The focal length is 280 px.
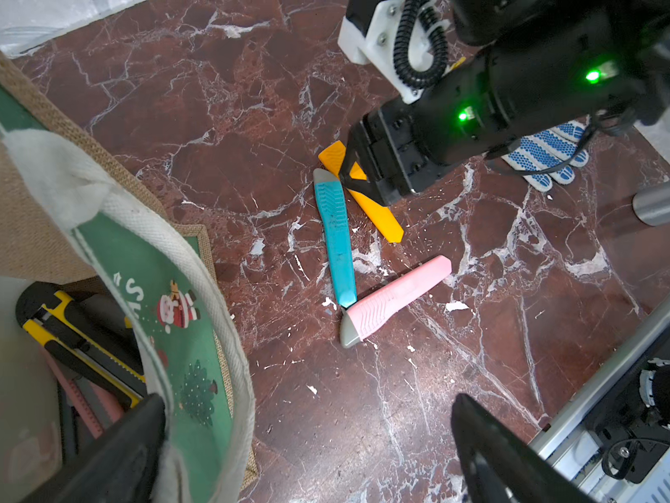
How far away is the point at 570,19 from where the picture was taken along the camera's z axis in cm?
13.4

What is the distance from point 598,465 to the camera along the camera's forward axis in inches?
13.16

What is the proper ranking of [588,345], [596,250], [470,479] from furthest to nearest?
[596,250], [588,345], [470,479]

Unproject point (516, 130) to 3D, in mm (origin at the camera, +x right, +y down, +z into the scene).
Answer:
(103, -65, 171)

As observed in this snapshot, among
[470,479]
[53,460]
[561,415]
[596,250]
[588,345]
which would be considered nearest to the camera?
[470,479]

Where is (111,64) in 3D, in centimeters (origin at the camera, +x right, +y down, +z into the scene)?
(-29.1, -22.7, 34.0)

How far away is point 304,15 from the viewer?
16.09 inches

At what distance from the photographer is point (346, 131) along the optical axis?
37.8 cm

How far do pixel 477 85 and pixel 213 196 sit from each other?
277 millimetres

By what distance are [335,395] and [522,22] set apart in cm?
30.5

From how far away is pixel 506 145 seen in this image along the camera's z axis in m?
0.189

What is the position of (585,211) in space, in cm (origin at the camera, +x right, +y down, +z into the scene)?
(33.6, -5.0, 41.2)

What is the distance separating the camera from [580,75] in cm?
13.8

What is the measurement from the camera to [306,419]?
29.2 cm

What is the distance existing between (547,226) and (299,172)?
0.332m

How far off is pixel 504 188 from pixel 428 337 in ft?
0.718

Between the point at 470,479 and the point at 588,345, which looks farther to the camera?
the point at 588,345

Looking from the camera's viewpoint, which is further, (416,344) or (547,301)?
(547,301)

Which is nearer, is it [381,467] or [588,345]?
[381,467]

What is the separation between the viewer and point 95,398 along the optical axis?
24.5 centimetres

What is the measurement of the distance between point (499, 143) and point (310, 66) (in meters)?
0.304

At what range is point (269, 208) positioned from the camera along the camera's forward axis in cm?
33.5

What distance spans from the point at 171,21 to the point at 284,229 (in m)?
0.321
